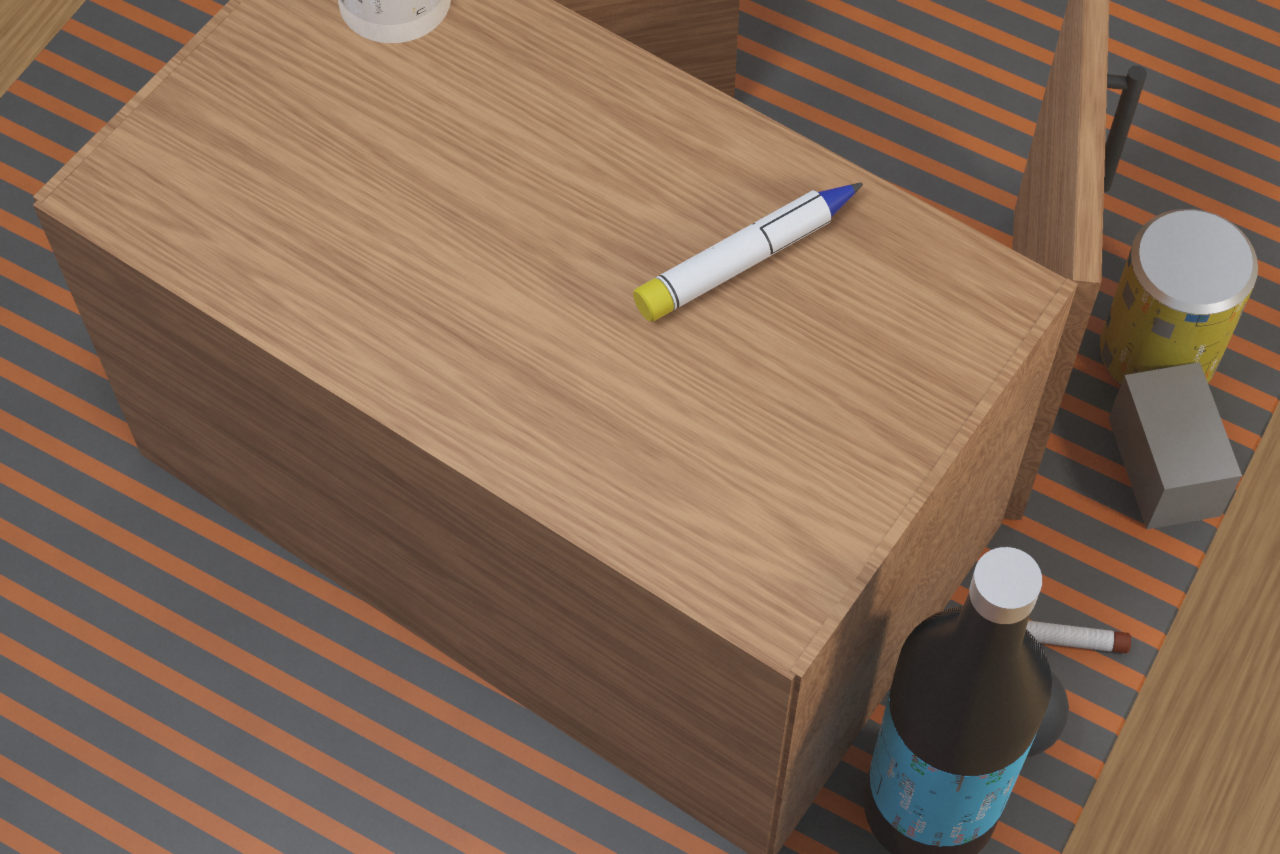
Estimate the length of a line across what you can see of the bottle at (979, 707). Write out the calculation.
Physical span ~ 7.3 cm
Opposite edges: (891, 684), (1039, 724)
Apparent span = sqrt((1039 - 891)**2 + (724 - 684)**2) = 153 px
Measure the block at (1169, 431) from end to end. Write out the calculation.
Physical span ~ 9.3 cm
Opposite edges: (1149, 371), (1199, 519)
Apparent span = sqrt((1199 - 1149)**2 + (519 - 371)**2) = 156 px
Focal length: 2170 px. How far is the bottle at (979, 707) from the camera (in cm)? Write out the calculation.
Depth = focal length * physical span / apparent span = 2170 * 7.3 / 153 = 103.5 cm
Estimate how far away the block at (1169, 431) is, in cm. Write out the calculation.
Depth = focal length * physical span / apparent span = 2170 * 9.3 / 156 = 129.4 cm
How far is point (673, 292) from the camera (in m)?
1.055
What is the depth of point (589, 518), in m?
1.014
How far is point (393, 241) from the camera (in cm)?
109.0
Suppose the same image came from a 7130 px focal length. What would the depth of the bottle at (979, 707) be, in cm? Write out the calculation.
Depth = focal length * physical span / apparent span = 7130 * 7.3 / 153 = 340.2 cm
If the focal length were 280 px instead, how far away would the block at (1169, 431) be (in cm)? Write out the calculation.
Depth = focal length * physical span / apparent span = 280 * 9.3 / 156 = 16.7 cm
